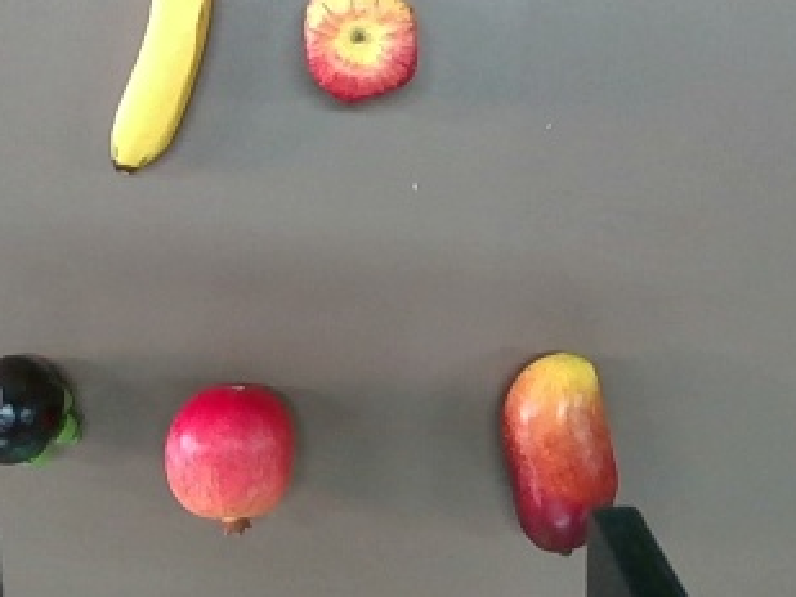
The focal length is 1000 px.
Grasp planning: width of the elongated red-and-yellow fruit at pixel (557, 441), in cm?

Maybe 6.3 centimeters.

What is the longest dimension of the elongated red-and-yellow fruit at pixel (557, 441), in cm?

Estimated 11.4 centimeters.

